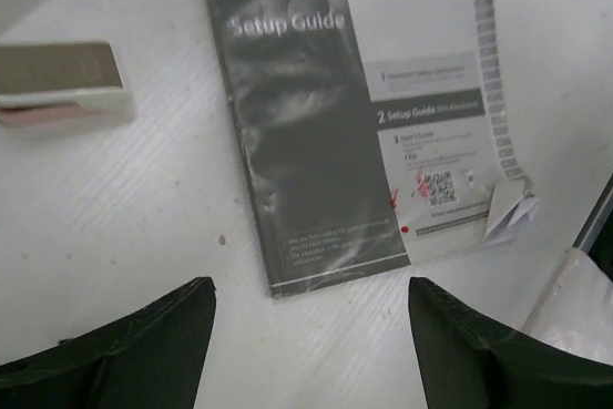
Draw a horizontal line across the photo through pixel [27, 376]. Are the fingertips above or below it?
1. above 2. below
1.
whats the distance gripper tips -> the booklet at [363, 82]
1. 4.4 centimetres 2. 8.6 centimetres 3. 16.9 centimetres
3.
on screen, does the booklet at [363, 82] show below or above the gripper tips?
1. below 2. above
2.
